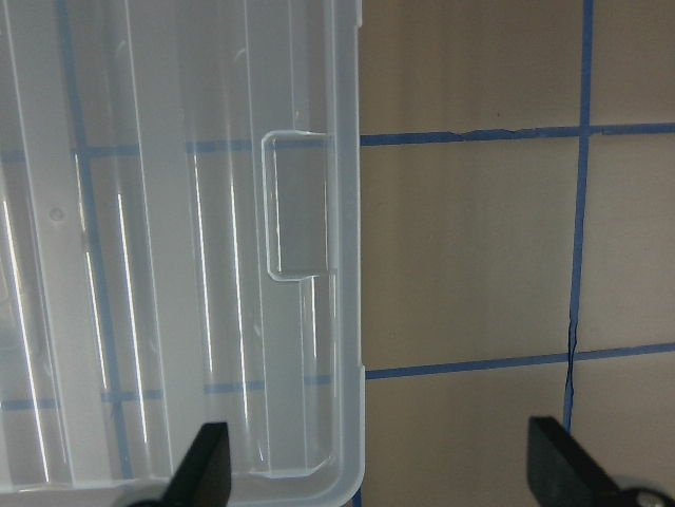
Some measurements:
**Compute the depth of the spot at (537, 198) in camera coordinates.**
~49.4 centimetres

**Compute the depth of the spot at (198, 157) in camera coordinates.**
~45.2 centimetres

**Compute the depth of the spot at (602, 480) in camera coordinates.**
~11.0 centimetres

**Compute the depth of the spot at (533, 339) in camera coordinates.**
~52.7 centimetres

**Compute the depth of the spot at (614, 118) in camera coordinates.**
~48.5 centimetres

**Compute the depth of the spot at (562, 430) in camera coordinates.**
~13.5 centimetres

